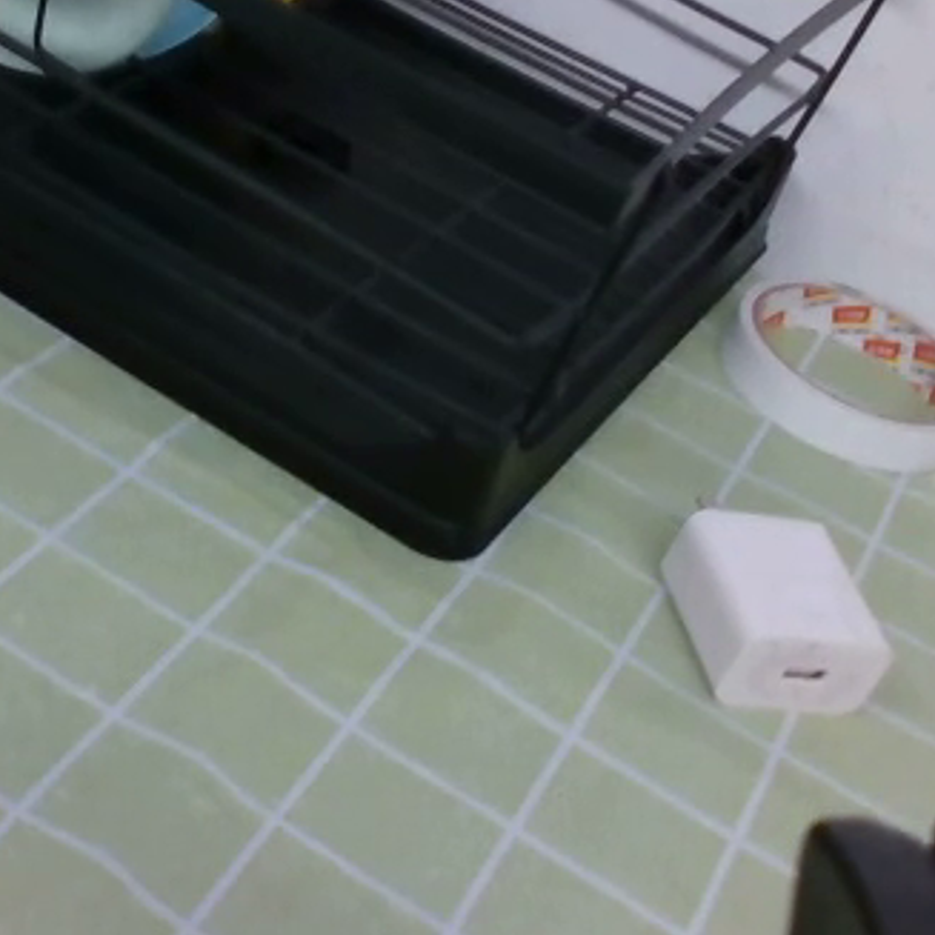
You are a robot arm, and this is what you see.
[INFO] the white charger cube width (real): 2 in
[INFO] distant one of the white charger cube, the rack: the rack
